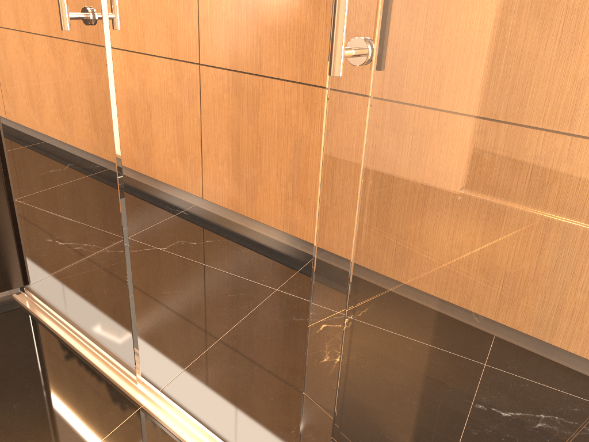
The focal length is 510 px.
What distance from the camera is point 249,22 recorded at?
2.60 meters

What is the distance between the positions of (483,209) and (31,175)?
1.71 meters

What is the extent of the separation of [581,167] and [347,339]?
0.56 metres

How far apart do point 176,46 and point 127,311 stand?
1860 millimetres

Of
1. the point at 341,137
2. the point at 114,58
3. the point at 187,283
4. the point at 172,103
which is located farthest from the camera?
the point at 114,58

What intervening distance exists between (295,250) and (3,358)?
4.95 feet

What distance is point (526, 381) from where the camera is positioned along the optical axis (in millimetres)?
824

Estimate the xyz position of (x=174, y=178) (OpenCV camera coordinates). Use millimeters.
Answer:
(-799, -286, 3400)

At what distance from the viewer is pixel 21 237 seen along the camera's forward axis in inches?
85.2

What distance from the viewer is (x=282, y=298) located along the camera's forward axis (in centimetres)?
244

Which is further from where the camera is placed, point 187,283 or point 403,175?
point 187,283

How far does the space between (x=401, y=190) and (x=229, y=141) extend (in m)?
2.19

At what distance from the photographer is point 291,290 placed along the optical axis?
8.23 ft

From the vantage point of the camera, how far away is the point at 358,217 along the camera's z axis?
3.11ft

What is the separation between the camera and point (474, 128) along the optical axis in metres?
0.76

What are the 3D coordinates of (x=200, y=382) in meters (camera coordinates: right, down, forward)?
(-0.35, 0.60, 1.89)

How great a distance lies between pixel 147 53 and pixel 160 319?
180cm

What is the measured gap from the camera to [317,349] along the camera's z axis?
117 cm

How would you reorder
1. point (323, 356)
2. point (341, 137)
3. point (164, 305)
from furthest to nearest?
point (164, 305) > point (323, 356) > point (341, 137)

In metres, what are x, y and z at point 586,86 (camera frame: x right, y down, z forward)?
(0.37, -0.17, 0.65)

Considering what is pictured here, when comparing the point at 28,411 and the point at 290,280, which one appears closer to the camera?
the point at 28,411

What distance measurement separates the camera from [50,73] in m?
1.60

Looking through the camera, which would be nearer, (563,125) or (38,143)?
(563,125)
